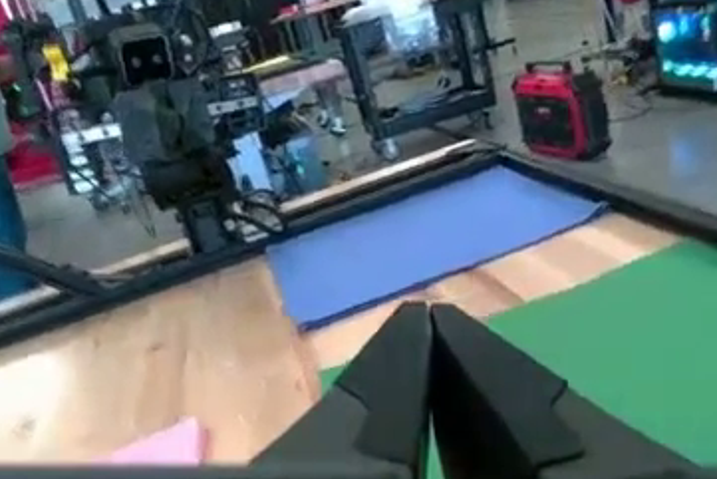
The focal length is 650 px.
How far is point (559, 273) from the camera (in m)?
0.519
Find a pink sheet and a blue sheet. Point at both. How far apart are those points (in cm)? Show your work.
Pink sheet: at (175, 446), depth ≈ 43.9 cm
Blue sheet: at (344, 267), depth ≈ 65.2 cm
Difference across the image ≈ 15.0 cm
Depth difference = 65.2 − 43.9 = 21.3 cm
Straight-line distance = √(difference across the image² + depth difference²) = √(15.0² + 21.3²) = 26.1 cm
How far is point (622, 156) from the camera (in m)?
3.111
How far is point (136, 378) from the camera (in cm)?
55.6
